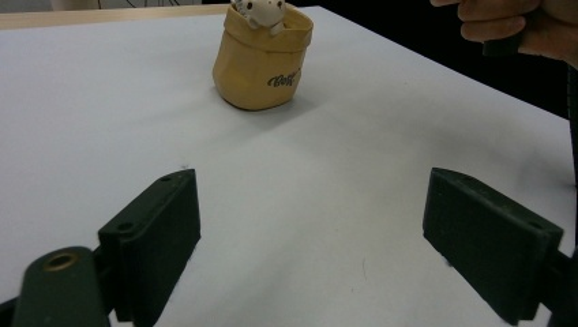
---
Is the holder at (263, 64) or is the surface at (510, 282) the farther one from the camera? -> The holder at (263, 64)
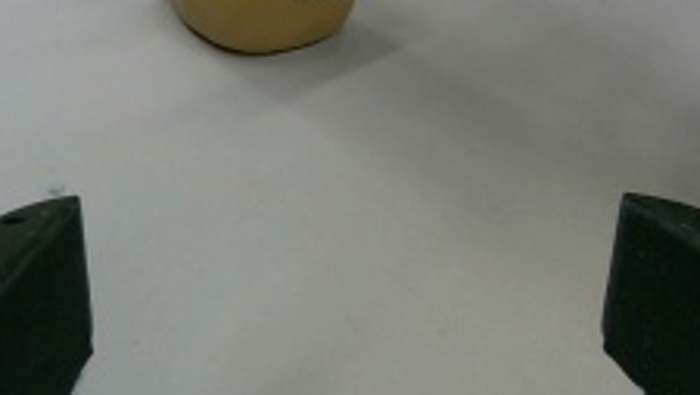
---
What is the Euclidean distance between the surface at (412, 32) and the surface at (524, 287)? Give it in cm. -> About 15.5 cm
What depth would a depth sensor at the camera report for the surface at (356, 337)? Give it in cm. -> About 19.1 cm
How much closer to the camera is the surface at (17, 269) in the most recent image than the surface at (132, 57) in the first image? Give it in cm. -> 23.0 cm
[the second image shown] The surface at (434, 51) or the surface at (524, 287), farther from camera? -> The surface at (434, 51)
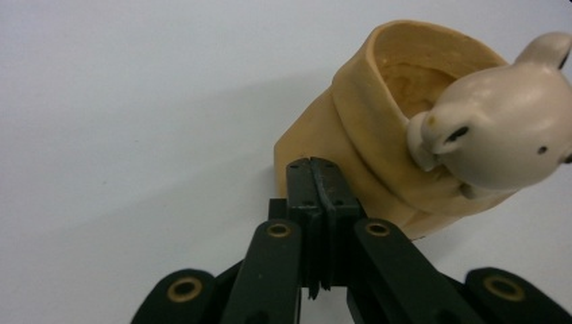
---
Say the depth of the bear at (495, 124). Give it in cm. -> About 6.6 cm
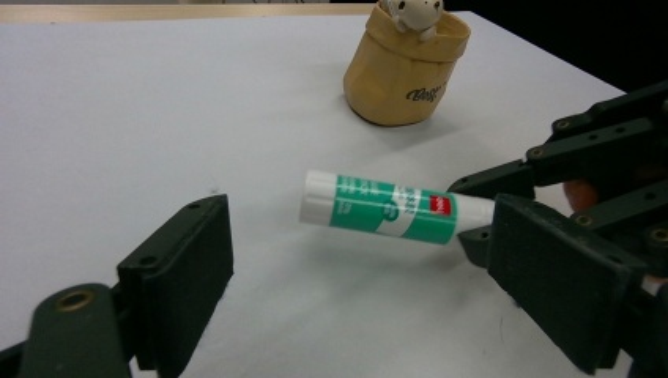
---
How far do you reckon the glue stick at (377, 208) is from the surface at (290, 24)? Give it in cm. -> About 33.0 cm
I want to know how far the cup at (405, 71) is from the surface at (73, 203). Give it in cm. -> About 21.9 cm
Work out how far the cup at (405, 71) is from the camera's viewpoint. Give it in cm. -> About 24.7 cm
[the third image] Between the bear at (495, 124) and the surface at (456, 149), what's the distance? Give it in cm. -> About 0.9 cm
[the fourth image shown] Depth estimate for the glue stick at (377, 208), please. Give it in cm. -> About 15.1 cm
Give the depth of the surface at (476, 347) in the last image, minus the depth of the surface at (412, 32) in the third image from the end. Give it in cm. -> -16.9 cm
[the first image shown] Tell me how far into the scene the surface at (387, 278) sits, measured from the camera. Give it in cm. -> About 18.0 cm
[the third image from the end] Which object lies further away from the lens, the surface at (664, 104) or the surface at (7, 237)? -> The surface at (664, 104)
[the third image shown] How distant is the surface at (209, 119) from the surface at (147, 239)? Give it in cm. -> About 7.0 cm
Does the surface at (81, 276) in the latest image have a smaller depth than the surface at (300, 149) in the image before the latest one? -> No
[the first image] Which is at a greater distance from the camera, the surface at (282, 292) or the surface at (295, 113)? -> The surface at (295, 113)
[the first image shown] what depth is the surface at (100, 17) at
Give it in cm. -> About 39.8 cm
